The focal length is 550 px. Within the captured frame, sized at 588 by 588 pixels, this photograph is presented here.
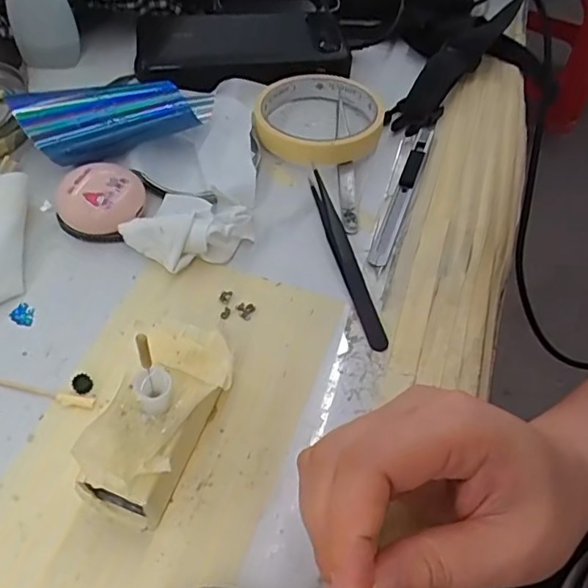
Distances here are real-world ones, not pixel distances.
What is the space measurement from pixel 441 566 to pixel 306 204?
228mm

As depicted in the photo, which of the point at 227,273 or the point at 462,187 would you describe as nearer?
the point at 227,273

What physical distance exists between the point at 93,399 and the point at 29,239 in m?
0.11

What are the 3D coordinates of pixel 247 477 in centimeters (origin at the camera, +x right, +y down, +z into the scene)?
(-2.1, 8.2, 24.6)

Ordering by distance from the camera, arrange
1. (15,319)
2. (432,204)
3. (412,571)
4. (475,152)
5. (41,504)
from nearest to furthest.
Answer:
(412,571) → (41,504) → (15,319) → (432,204) → (475,152)

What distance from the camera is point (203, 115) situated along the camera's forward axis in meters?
0.37

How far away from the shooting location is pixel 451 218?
34.3cm

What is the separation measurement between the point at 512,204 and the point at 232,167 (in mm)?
189

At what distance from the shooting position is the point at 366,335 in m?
0.29

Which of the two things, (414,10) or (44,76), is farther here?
(414,10)

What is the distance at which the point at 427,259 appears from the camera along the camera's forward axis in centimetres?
32.2

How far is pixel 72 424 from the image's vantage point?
0.832 feet

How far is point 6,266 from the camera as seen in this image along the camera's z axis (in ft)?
0.98

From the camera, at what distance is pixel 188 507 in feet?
0.78

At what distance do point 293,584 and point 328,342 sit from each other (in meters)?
0.12

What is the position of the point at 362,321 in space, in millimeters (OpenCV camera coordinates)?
(37, 15, 298)

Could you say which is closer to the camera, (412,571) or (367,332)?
(412,571)

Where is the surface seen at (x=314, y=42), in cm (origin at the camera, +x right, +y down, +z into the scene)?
(1.6, -18.8, 41.3)

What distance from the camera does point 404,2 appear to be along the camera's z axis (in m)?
0.46

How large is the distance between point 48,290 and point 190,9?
0.28 meters

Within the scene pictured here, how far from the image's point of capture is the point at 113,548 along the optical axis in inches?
8.85

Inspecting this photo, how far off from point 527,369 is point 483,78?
2.729 feet

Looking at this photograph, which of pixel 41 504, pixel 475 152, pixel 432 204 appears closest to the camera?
pixel 41 504
